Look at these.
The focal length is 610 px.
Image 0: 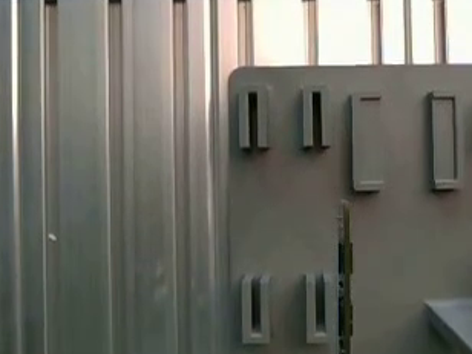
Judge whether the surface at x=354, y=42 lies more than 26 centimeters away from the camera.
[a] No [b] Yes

b

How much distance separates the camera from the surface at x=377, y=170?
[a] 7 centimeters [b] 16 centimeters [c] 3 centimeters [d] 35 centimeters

d

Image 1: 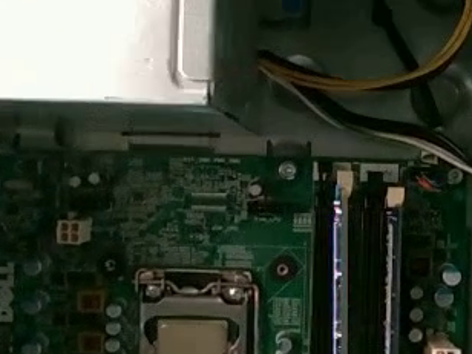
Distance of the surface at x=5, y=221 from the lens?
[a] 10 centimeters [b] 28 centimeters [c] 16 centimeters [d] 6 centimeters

b

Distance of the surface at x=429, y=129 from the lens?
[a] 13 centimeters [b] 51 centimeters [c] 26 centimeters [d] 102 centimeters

c

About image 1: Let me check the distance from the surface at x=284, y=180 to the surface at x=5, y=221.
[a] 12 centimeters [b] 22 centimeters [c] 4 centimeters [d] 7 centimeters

a

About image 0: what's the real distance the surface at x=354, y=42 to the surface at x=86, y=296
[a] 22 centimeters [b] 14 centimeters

a

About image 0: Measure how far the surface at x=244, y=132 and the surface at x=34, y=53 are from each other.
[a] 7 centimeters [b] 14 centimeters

b

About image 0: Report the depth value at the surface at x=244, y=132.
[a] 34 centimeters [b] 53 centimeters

a

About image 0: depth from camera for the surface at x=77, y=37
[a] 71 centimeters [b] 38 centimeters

b

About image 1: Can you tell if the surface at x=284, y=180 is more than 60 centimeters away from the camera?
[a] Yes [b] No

b

